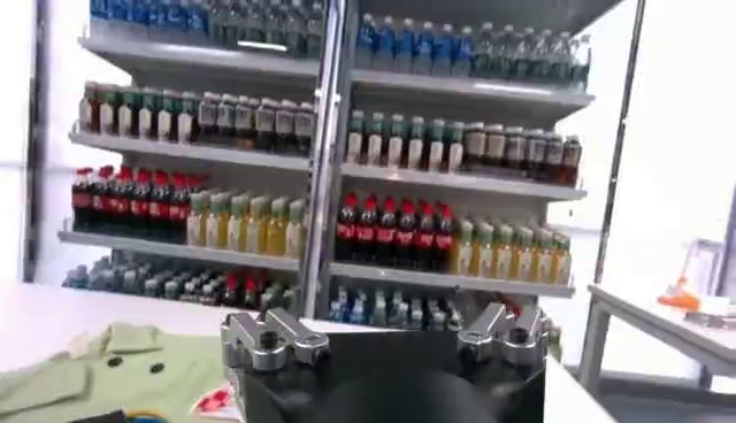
how far away is the surface at column 516, row 264 from the camera in this shot
Answer:
approx. 1.4 m
How far is the surface at column 38, row 320 from the surface at column 269, row 82?
Answer:
approx. 1.2 m
Find the distance between the surface at column 355, row 20 and the surface at column 481, row 33.
Answer:
approx. 0.5 m
What depth would a depth sensor at the camera report for the surface at column 380, row 51?
Answer:
approx. 1.4 m
Camera-to-surface at column 447, row 271 range?
Answer:
approx. 1.4 m
How far off is the surface at column 355, row 20 from whoever took this picture?
Answer:
approx. 1.3 m
